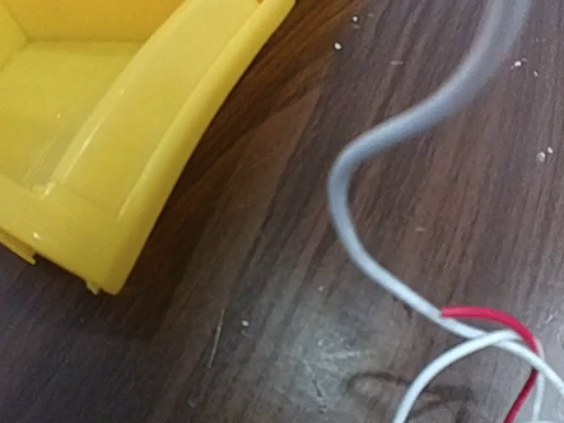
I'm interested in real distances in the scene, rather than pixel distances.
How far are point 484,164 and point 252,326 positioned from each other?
0.09 meters

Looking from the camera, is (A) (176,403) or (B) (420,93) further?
(B) (420,93)

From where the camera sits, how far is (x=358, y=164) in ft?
0.44

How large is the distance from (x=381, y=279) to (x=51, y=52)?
201 mm

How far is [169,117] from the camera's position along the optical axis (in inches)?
4.33

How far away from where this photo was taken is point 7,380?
0.11 m

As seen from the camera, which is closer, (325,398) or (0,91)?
(325,398)

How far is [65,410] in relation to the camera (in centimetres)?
10.6

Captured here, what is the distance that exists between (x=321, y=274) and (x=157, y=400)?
2.27 inches

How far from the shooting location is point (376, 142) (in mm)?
139

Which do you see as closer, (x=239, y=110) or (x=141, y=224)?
(x=141, y=224)

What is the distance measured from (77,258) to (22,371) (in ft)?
0.20

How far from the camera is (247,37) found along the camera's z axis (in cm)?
12.8

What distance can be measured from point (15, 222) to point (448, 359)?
109mm

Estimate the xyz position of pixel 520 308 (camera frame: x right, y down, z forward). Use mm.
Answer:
(66, 26, 104)

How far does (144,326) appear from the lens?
0.383ft

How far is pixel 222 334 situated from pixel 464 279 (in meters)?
0.07

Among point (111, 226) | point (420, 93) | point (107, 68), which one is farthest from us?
point (107, 68)

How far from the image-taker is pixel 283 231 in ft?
0.42

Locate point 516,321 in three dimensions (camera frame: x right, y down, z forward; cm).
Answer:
(6.3, 2.9, 10.1)

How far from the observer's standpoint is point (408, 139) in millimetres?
138

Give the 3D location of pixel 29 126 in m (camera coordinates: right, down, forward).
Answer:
(-0.113, -0.040, 0.168)

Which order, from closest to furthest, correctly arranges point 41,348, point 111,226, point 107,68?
1. point 111,226
2. point 41,348
3. point 107,68
